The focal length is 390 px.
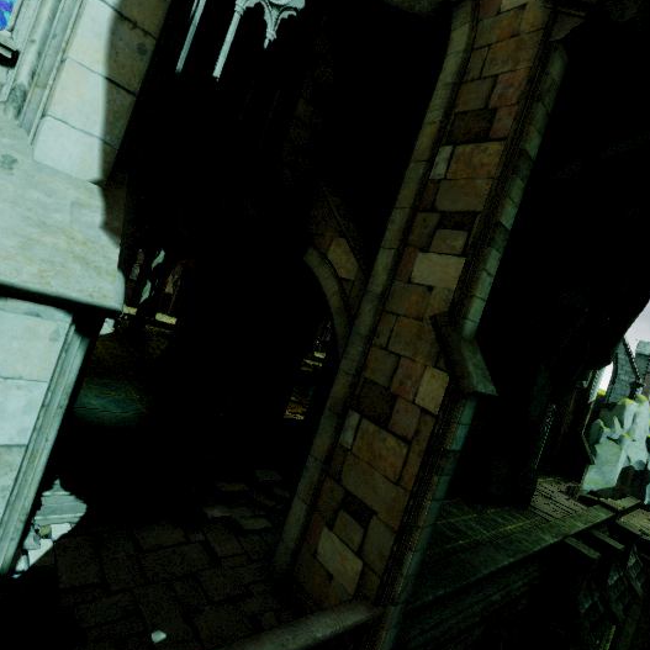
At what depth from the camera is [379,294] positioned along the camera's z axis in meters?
7.65

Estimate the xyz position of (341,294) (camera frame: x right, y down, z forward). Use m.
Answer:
(0.37, -0.69, 8.57)

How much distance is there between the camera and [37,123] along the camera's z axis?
2605 millimetres

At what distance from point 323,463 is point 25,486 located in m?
5.58

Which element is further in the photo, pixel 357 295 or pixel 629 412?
pixel 629 412

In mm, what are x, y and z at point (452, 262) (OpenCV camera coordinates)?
(2206, -1095, 6712)

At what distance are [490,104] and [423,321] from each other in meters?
4.07

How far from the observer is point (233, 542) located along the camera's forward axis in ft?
28.2

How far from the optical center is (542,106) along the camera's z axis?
6.34 m

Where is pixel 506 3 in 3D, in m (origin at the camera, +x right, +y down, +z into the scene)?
(3.41, -6.03, 7.03)

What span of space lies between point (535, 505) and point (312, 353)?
2244 centimetres

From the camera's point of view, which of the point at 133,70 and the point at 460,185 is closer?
the point at 133,70

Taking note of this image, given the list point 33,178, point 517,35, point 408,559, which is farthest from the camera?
point 517,35

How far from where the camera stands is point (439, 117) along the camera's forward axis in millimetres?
7501

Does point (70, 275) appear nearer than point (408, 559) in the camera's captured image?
Yes

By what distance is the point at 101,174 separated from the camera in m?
2.84

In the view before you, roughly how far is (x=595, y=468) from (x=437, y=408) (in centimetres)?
3370

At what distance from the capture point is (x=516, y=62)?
261 inches

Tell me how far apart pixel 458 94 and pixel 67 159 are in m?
7.23

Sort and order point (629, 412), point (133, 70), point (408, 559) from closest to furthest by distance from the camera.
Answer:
1. point (133, 70)
2. point (408, 559)
3. point (629, 412)

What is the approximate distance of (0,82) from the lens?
6456mm

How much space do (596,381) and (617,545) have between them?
41.3 feet

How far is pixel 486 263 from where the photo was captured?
6.42m
